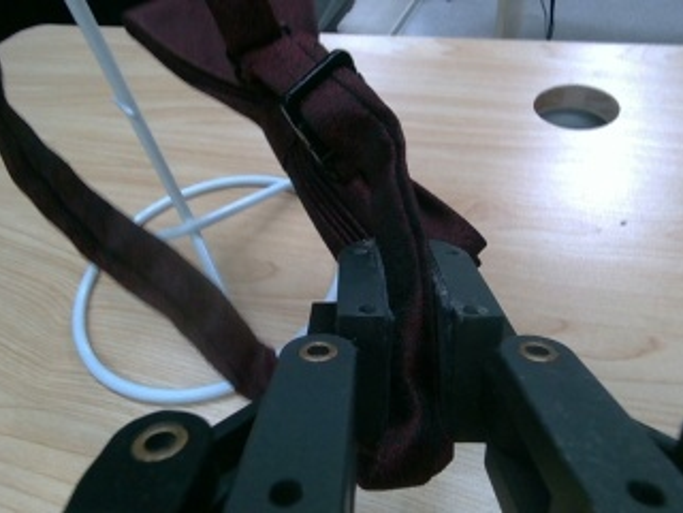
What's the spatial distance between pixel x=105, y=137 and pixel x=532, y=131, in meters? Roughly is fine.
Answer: About 0.29 m
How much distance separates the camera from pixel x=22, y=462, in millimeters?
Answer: About 184 mm
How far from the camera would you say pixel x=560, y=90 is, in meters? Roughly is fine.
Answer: About 0.29 m
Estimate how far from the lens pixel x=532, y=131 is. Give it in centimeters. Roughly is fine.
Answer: About 27 cm
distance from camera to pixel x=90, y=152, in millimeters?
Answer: About 325 mm
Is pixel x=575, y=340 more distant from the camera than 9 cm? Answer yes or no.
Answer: Yes
